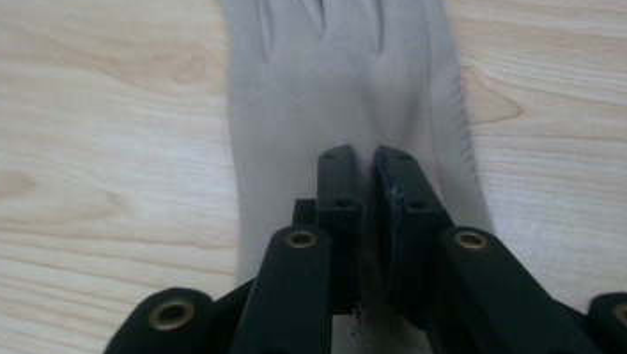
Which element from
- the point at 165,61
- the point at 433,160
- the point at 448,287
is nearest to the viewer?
the point at 448,287

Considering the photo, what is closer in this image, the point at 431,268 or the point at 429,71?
the point at 431,268

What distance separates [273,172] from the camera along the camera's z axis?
4.51 inches

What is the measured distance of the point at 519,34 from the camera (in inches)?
5.83

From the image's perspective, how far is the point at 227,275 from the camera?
0.379 feet

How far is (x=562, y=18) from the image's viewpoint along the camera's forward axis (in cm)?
15.0

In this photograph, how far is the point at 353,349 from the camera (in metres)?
0.088

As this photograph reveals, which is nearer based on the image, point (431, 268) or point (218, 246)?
point (431, 268)

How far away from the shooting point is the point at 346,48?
13.6 centimetres

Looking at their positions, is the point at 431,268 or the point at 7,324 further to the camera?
the point at 7,324

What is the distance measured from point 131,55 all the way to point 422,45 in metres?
0.117

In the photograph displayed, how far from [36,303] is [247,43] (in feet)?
0.371

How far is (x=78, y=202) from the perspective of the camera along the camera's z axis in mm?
134

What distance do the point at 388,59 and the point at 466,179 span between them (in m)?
0.049

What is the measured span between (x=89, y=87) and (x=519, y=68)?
0.553ft

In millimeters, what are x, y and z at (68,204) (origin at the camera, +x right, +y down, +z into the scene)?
(-84, 9, 134)

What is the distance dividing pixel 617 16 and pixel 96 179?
0.687 feet

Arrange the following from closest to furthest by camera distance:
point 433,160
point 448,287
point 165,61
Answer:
1. point 448,287
2. point 433,160
3. point 165,61

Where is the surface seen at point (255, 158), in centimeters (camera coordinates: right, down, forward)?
(-1.8, -0.6, 11.8)

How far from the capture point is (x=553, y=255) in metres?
0.113

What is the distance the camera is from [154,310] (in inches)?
2.42

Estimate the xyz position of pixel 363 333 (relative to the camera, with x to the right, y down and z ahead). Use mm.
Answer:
(12, 36, 89)

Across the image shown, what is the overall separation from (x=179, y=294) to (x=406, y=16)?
0.124m
